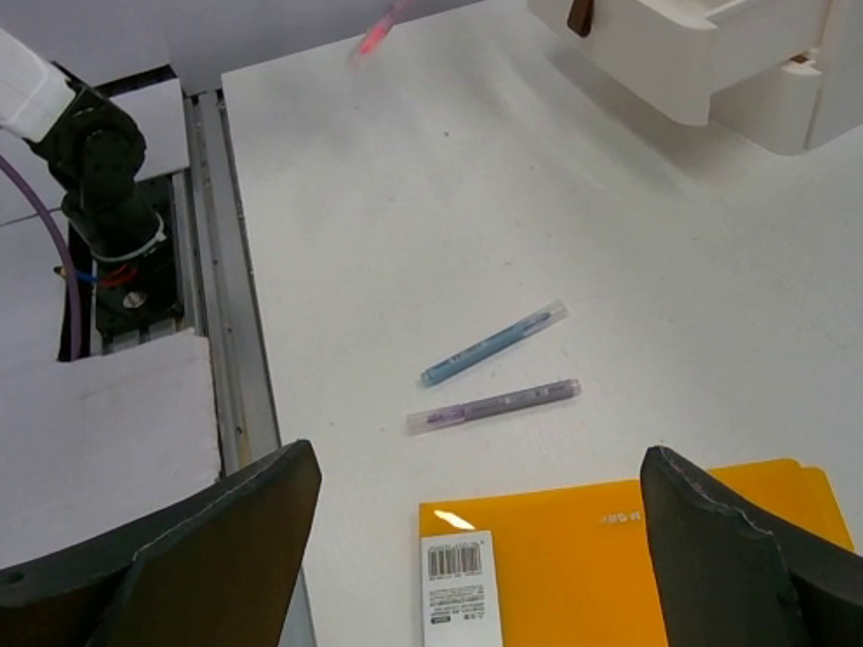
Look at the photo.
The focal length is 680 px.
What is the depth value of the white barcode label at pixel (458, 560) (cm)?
39.4
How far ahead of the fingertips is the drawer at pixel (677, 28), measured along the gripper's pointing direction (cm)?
40.8
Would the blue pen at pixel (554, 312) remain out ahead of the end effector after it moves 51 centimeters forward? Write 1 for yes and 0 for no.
0
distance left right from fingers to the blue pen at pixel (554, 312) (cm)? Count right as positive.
+4.0
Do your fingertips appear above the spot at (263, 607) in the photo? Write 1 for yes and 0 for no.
1
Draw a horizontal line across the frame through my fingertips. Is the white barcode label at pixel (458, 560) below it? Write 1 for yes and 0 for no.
1
